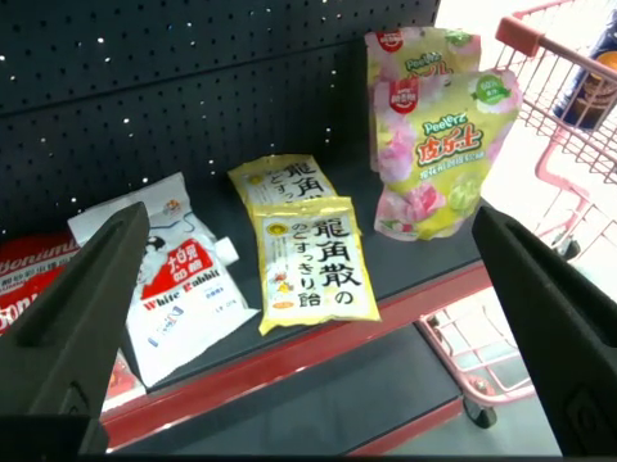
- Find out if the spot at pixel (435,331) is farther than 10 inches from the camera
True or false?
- true
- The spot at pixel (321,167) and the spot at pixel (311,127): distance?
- 2.5 inches
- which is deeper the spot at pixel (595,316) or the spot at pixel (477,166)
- the spot at pixel (477,166)
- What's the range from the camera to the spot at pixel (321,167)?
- 25.4 inches
